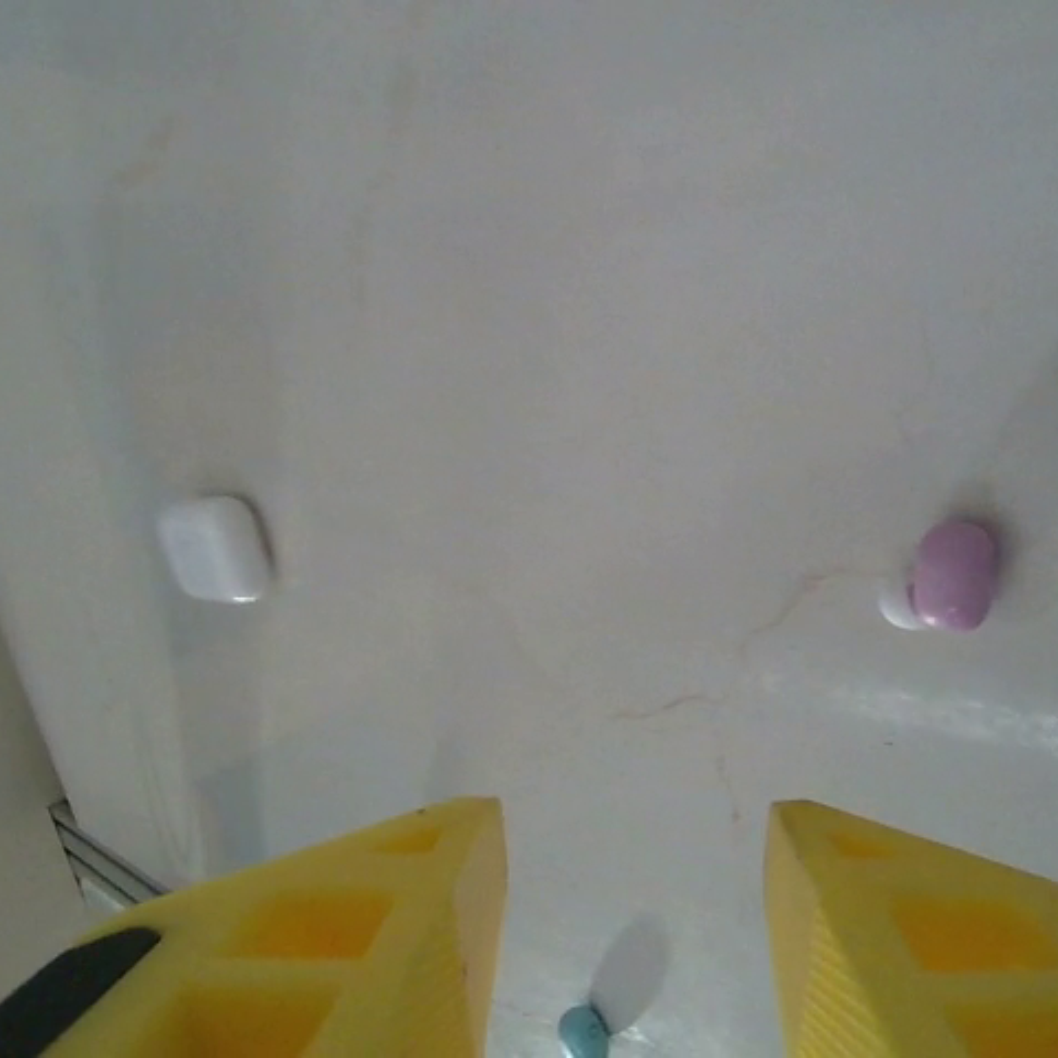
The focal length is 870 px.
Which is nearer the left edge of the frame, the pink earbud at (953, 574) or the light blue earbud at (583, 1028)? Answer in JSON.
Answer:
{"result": "the light blue earbud"}
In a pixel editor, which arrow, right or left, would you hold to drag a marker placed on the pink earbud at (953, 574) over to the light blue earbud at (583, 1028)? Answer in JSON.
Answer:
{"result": "left"}
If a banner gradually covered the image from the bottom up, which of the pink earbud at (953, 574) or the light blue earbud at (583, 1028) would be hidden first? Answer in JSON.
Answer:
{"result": "the light blue earbud"}
